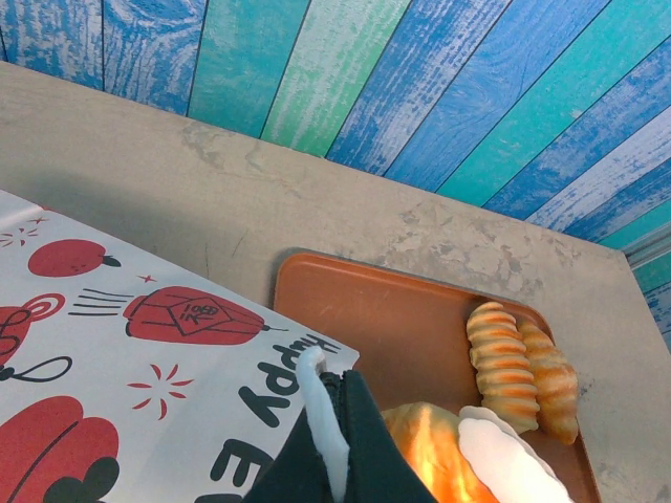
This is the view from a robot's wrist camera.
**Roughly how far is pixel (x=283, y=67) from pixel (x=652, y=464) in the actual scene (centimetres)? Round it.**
67 centimetres

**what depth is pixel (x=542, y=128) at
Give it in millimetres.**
553 millimetres

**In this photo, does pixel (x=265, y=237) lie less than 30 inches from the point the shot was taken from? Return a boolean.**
True

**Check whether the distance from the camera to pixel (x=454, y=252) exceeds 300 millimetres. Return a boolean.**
True

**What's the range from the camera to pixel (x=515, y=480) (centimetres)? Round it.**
24 centimetres

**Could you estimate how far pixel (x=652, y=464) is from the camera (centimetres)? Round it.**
52 centimetres

